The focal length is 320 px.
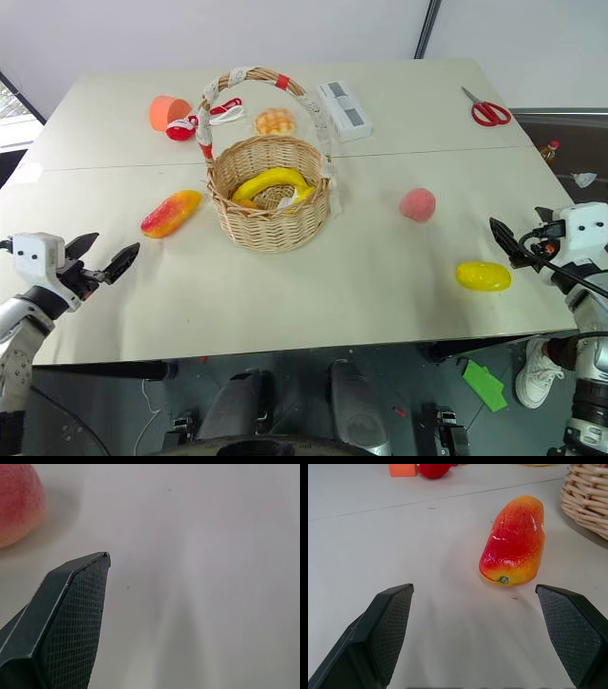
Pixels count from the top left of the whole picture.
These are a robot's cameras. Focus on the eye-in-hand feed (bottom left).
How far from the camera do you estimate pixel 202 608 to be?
170mm

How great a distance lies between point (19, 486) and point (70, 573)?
0.12 meters

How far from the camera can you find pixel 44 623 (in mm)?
64

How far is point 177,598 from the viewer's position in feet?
0.57

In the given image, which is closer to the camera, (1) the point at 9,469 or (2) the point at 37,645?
(2) the point at 37,645

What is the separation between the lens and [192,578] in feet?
0.60

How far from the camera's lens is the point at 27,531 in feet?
0.61

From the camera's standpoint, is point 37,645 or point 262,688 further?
point 262,688

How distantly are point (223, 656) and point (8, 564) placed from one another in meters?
0.12

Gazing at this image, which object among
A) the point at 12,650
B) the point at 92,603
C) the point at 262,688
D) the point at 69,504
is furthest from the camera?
the point at 69,504

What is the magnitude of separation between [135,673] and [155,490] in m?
0.13

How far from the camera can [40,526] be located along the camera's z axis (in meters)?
0.20

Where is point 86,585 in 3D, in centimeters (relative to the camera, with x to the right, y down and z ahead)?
(-1.6, 0.2, 8.3)

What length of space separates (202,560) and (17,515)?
0.11 m

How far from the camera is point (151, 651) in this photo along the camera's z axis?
0.506 feet

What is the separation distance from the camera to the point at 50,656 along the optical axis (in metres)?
0.07

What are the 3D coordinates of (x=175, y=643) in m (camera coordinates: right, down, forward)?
(0.013, 0.033, 0.158)

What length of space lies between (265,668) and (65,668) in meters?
0.11

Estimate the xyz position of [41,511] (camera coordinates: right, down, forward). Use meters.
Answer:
(-0.064, -0.039, 0.189)

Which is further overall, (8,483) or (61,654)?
(8,483)

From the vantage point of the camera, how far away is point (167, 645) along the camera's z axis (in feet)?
0.52

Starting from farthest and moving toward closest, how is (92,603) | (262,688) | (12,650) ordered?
(262,688)
(92,603)
(12,650)
